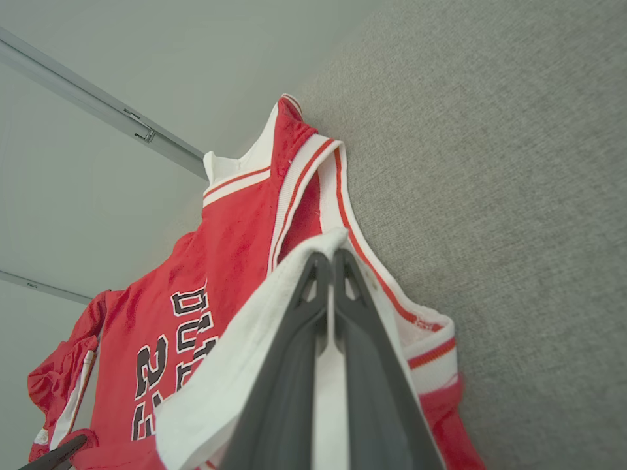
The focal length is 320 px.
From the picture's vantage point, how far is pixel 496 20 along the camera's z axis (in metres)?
0.17

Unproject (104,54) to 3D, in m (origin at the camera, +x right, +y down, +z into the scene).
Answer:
(-0.390, -0.337, 0.585)

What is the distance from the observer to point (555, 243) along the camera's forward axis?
0.11 m

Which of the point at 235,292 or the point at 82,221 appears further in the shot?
the point at 82,221

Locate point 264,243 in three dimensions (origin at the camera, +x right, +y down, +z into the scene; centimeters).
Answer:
(-3.3, 0.6, 22.1)

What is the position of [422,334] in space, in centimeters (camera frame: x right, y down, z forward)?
(4.1, 3.8, 12.2)

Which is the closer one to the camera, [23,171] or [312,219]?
[312,219]

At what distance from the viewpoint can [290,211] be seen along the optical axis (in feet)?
0.65

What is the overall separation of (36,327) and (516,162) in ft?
5.49

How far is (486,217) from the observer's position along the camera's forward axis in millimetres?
129

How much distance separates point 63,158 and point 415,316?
925mm

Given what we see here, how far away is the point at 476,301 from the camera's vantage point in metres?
0.12

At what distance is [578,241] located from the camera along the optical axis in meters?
0.10

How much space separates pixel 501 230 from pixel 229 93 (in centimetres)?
66.4

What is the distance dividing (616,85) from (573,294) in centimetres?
8.1

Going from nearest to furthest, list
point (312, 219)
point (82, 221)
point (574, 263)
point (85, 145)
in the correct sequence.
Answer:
1. point (574, 263)
2. point (312, 219)
3. point (85, 145)
4. point (82, 221)

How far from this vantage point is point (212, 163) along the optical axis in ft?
1.05

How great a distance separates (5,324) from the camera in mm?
1207

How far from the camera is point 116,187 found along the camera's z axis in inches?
33.02

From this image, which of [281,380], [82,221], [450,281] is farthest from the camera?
[82,221]

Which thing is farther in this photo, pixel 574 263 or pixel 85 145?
pixel 85 145

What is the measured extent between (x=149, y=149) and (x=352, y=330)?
2.692 ft

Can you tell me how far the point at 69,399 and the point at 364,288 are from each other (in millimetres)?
548
